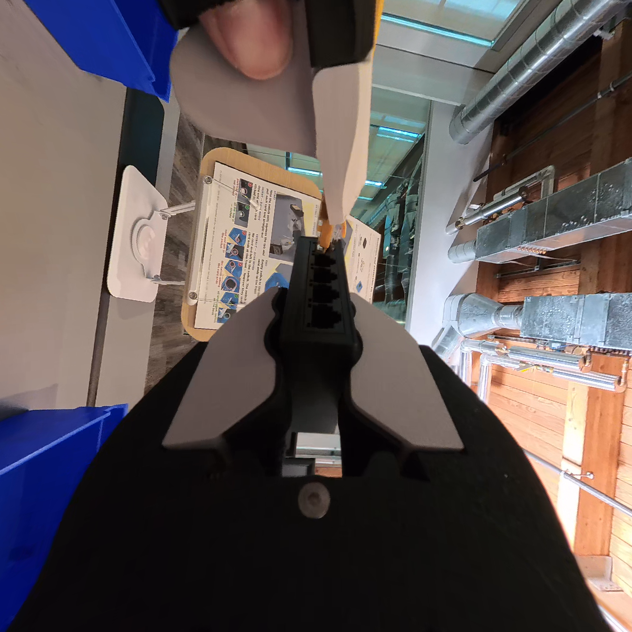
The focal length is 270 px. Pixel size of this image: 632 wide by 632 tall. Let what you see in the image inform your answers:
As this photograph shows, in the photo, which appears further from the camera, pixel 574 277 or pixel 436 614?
pixel 574 277

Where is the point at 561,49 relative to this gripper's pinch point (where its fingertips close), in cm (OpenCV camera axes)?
(180.1, -194.7, 180.5)

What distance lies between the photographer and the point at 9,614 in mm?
279

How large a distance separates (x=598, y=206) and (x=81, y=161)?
2334mm

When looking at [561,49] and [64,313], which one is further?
[561,49]

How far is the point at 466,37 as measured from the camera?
2.66 meters

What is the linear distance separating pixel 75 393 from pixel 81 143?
13.64 inches

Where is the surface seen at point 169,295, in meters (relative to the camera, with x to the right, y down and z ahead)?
(-1.296, -0.184, 2.338)

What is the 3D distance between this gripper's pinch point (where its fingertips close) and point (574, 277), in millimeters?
3161

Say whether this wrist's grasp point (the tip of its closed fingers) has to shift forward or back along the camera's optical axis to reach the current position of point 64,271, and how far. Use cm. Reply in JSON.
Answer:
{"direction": "forward", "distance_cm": 20.1}

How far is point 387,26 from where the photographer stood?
8.590 feet

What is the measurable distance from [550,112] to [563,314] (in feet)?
7.69

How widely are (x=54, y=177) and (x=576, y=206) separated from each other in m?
2.44

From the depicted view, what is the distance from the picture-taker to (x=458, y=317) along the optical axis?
276.1cm

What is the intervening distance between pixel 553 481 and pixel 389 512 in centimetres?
336.3

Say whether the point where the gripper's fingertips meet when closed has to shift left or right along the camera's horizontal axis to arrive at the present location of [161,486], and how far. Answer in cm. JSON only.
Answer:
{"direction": "left", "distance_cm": 3.1}

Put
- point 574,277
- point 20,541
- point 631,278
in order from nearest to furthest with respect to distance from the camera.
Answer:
point 20,541, point 631,278, point 574,277

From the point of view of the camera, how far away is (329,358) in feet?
0.27

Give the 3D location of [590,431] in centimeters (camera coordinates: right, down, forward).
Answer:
(192.8, 81.4, 186.5)

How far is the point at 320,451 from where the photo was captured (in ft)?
15.72

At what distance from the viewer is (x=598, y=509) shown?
187.9 centimetres

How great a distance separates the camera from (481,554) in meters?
0.04

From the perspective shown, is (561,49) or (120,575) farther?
(561,49)

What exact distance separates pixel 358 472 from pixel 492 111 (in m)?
3.64

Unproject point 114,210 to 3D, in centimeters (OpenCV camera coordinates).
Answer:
(-33.2, -17.3, 43.5)

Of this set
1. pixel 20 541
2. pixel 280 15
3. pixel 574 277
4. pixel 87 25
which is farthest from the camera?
pixel 574 277

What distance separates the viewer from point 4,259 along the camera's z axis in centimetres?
27.0
